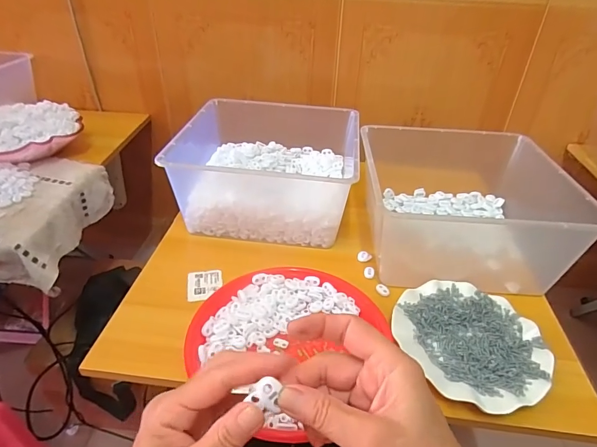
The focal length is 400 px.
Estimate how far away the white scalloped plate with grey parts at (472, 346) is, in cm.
50.9
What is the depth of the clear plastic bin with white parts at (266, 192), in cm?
71.4
